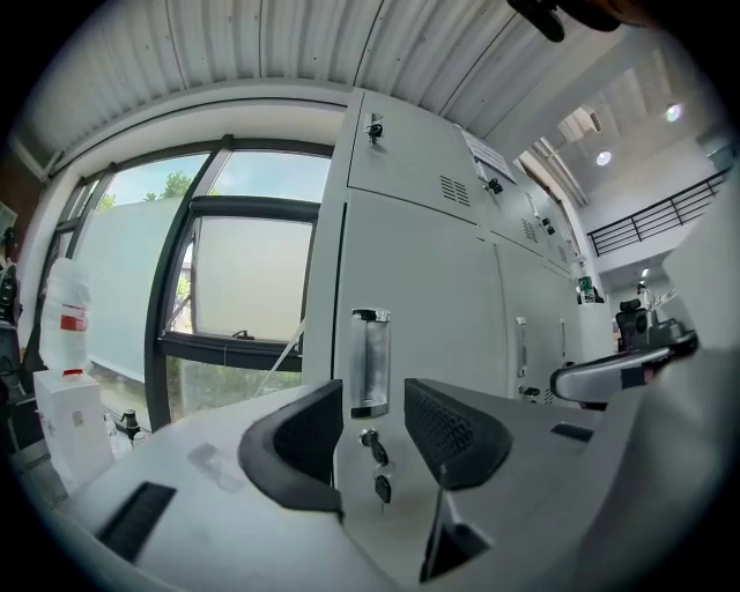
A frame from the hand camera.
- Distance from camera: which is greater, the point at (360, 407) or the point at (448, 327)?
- the point at (448, 327)
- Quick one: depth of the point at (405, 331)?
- about 19.5 cm
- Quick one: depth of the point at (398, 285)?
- about 20.7 cm
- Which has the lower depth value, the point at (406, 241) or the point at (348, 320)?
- the point at (348, 320)
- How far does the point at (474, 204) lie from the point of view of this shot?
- about 30.8 cm
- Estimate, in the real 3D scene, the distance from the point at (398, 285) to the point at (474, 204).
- about 27.3 cm
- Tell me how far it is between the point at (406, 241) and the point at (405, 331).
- about 11.9 cm
